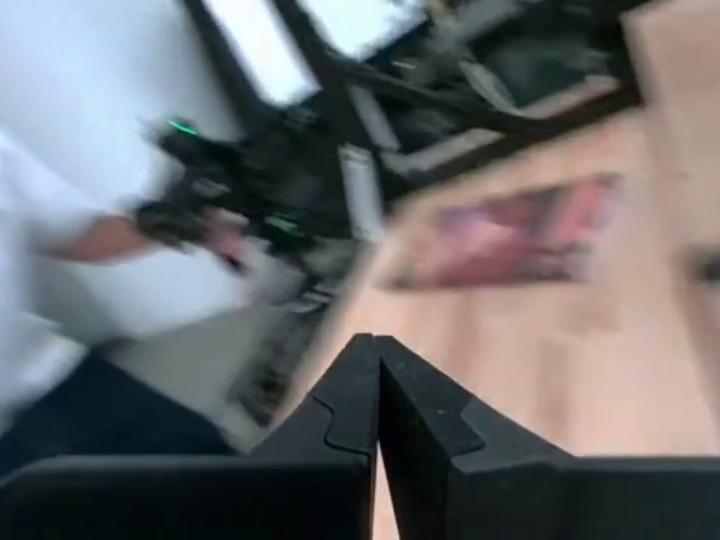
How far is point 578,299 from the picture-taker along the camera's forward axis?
382 mm

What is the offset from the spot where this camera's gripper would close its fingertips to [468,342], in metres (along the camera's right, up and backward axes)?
(0.084, -0.040, -0.293)

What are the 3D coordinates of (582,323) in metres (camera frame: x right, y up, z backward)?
(0.160, -0.038, -0.358)

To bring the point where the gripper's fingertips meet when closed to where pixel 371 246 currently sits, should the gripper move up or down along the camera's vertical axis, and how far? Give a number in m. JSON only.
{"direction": "up", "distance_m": 0.051}

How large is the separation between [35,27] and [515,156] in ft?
8.725

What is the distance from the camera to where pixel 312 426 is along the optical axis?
0.064 m

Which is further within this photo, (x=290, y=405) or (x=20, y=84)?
(x=20, y=84)

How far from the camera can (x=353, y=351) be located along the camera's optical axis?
95 millimetres

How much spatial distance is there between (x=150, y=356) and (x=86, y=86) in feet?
5.869

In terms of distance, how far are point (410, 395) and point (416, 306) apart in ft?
1.370

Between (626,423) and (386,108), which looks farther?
(386,108)

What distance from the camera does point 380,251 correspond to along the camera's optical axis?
25.59 inches

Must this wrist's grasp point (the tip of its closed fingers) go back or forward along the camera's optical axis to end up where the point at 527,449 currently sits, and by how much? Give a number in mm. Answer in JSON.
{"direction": "back", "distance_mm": 50}

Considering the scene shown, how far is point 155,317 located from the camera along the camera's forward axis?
3.557 metres

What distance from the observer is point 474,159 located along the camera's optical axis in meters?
0.720

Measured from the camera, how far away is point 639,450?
0.857 feet

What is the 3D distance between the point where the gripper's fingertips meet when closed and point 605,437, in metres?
0.225

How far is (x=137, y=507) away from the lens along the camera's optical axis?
0.112ft

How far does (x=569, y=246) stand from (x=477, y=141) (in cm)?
37.2

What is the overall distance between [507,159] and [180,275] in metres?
2.948

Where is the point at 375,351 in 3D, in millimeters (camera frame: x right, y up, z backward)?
(3, -16, -95)

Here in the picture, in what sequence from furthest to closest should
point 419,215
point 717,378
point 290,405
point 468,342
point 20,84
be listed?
point 20,84, point 419,215, point 290,405, point 468,342, point 717,378

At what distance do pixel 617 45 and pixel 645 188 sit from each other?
0.247m

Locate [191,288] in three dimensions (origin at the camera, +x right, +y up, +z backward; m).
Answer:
(-1.163, -0.129, -3.285)

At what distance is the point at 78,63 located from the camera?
2414 mm

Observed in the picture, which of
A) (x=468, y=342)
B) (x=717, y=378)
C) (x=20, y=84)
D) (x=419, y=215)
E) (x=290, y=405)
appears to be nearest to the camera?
(x=717, y=378)
